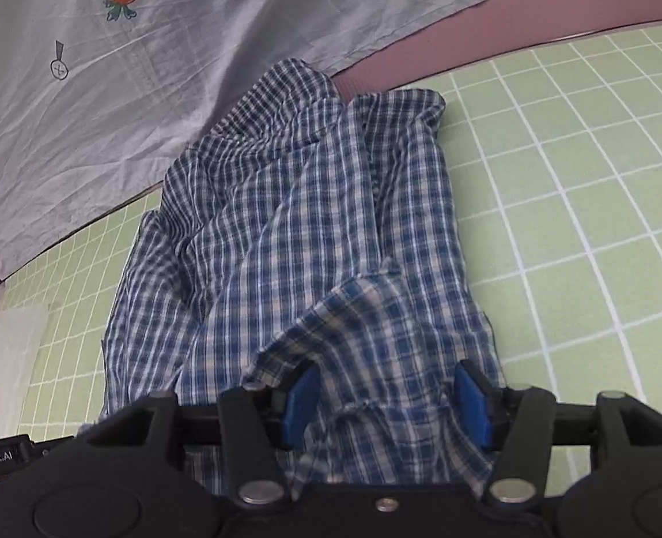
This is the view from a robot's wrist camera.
If I'm looking through this camera, how far away is the surface at (526, 365)? Tell me briefly.

Close to 0.179 metres.

does the camera sit more than 0.19 metres from the surface at (232, 185)

Yes

Tell me the distance between the camera and the surface at (377, 102). Tell me briefly.

That's 0.277 metres.

Out of the surface at (217, 36) and the surface at (610, 290), which is closer in? Tell me briefly.

Looks like the surface at (610, 290).

